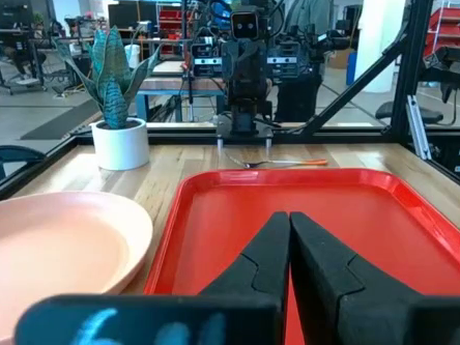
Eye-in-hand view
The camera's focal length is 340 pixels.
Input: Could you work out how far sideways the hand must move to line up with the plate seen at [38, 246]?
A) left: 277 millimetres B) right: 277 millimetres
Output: A
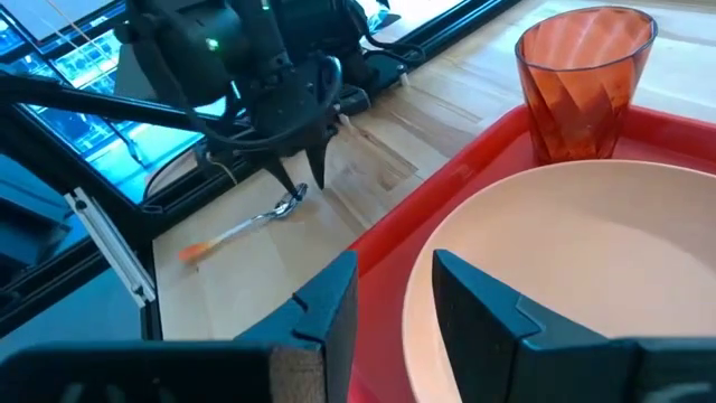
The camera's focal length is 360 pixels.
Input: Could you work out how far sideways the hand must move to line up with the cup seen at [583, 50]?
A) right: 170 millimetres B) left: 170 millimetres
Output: A
